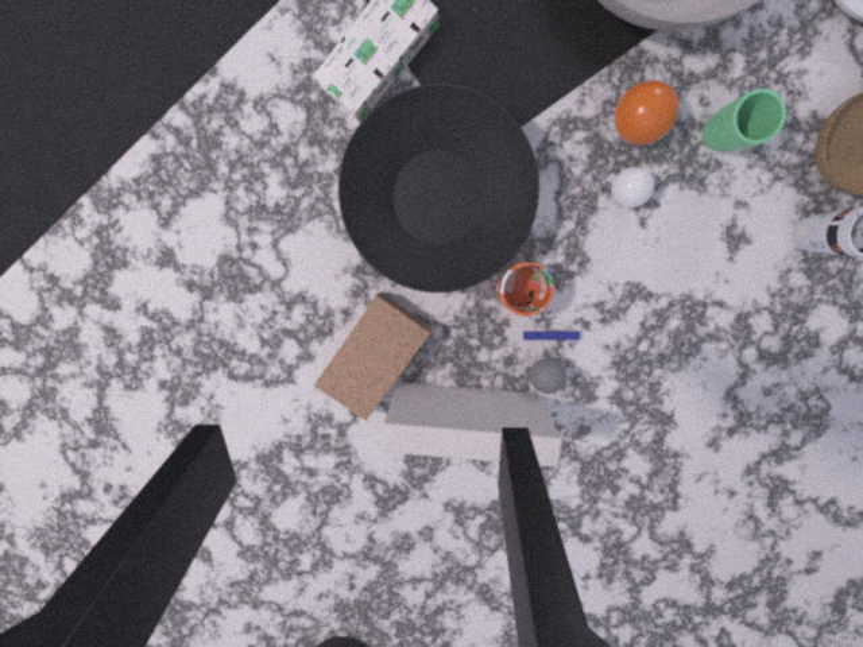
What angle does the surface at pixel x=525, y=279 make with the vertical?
~90 deg
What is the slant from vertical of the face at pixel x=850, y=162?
~90 deg
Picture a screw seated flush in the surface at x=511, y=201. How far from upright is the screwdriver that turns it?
~45 deg
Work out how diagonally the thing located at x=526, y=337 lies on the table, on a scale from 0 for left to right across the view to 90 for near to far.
~0 deg
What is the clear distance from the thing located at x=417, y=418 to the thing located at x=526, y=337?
~6.4 centimetres
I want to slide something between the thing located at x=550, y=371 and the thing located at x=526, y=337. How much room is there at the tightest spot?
~2.0 centimetres
